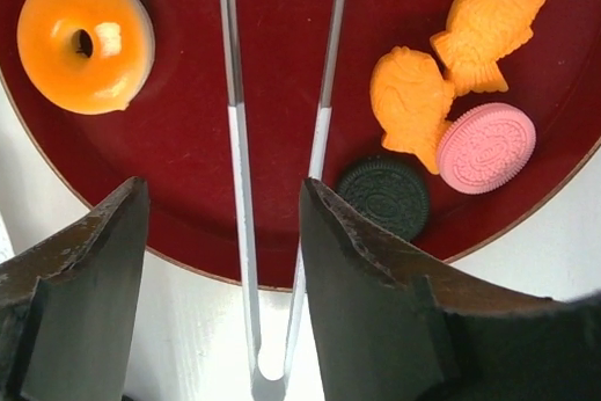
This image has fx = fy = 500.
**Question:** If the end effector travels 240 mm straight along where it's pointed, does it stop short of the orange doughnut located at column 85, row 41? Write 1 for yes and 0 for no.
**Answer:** 0

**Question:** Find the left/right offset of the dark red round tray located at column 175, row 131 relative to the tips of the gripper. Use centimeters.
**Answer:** Left: 2.8 cm

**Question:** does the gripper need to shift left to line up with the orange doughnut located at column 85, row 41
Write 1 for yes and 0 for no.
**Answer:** 1

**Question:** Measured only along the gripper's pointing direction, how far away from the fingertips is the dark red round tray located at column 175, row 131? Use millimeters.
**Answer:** About 88 mm

